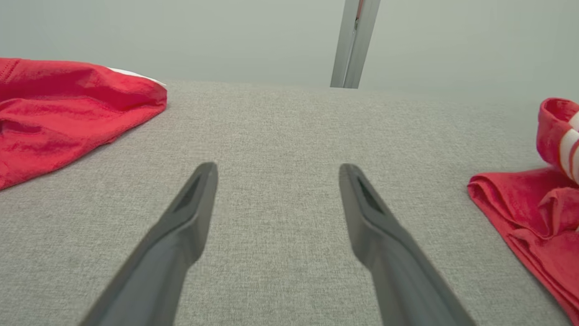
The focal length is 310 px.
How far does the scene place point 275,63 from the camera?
2.443 feet

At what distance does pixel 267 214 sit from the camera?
0.788ft

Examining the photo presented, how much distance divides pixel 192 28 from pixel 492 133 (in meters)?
0.62

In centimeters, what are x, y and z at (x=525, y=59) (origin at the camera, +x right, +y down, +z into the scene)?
(59.8, -26.3, 78.6)

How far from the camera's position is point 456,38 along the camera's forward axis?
745mm

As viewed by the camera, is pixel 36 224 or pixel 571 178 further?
pixel 571 178

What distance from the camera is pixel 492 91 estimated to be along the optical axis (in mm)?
832

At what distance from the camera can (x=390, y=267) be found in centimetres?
7.2

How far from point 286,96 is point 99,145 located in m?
0.24

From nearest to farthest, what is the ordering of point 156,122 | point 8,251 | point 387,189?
point 8,251, point 387,189, point 156,122

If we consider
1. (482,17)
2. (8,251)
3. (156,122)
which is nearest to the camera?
(8,251)

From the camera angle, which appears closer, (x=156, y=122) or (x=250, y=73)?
(x=156, y=122)

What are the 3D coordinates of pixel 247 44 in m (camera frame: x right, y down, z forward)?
(-0.101, -0.284, 0.714)

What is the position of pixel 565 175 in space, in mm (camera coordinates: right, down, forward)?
(224, 10, 253)

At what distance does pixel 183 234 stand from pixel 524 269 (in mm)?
257

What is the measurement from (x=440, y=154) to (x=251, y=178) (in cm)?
20.4

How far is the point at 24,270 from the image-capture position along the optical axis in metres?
0.18

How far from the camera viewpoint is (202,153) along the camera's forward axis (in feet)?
0.96

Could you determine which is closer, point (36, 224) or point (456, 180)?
point (36, 224)

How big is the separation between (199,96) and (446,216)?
0.32 meters

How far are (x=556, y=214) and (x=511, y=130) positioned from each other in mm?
210

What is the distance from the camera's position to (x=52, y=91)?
0.28 meters

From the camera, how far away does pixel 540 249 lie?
0.23 meters
